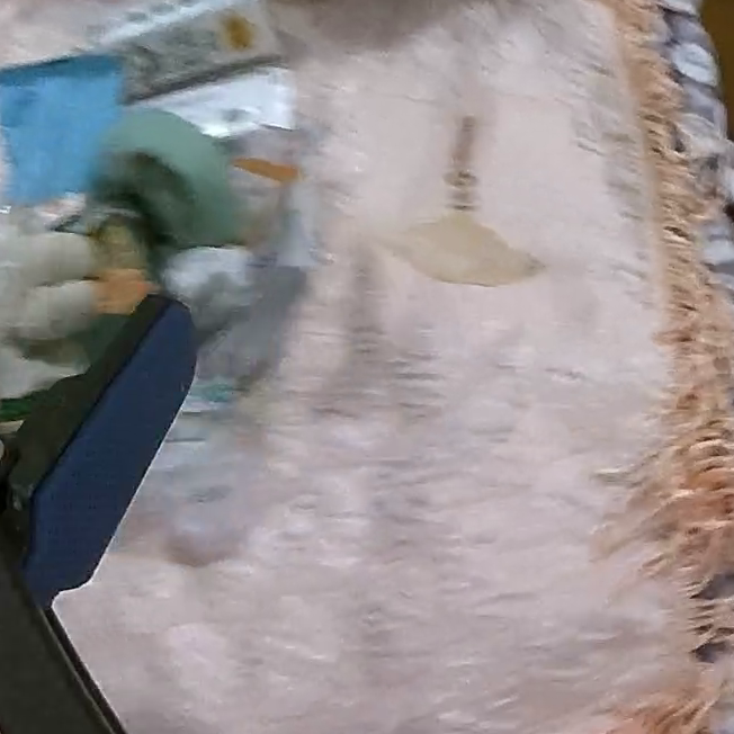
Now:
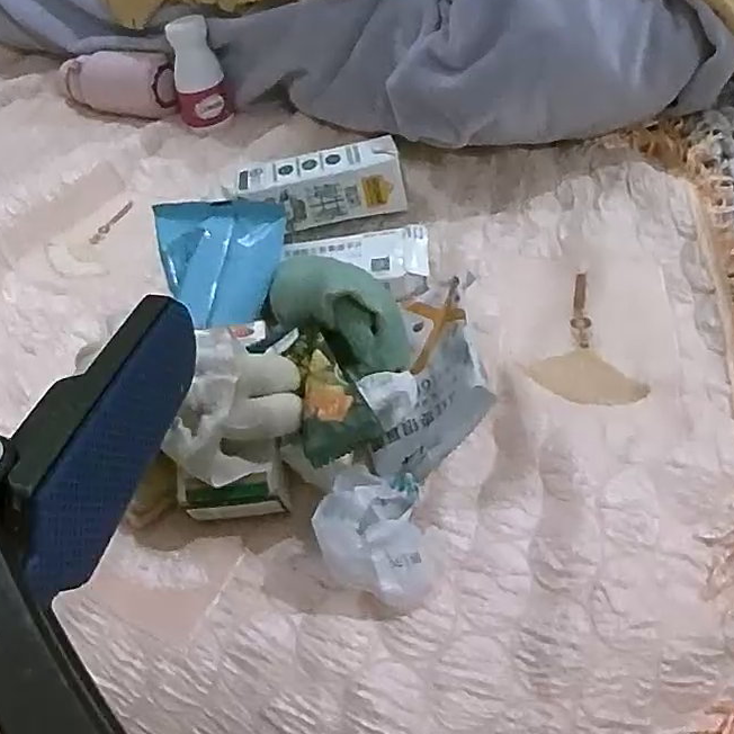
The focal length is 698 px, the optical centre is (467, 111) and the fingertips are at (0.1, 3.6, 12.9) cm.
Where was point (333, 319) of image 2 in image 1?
[139, 185]
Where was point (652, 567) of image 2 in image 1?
[525, 515]
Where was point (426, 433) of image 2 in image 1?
[248, 327]
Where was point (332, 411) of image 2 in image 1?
[123, 301]
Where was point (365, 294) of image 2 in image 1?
[171, 153]
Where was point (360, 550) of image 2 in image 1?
[154, 479]
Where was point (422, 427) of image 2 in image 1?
[251, 317]
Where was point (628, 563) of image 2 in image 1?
[494, 508]
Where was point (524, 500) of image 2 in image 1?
[368, 415]
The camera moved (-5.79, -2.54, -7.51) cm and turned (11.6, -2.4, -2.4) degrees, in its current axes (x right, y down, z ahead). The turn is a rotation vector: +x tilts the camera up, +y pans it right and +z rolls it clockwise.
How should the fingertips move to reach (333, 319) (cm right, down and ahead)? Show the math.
Match in image 1: (139, 185)
Lens distortion: too large to triangulate
Depth by eye ≈ 32.5 cm
Right of the camera ≈ -6.5 cm
Down from the camera ≈ 10.1 cm
Offset = (right, down, depth) - fingertips = (-6.5, 10.1, 32.5) - (0.1, 3.6, 12.9) = (-6.6, 6.5, 19.6) cm
Between the fingers? no
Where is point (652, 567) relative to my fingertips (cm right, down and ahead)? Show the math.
Match in image 1: (525, 515)
Lens distortion: too large to triangulate
Depth by eye ≈ 24.0 cm
Right of the camera ≈ 7.8 cm
Down from the camera ≈ 19.2 cm
Offset = (right, down, depth) - fingertips = (7.8, 19.2, 24.0) - (0.1, 3.6, 12.9) = (7.7, 15.6, 11.1) cm
Between the fingers? no
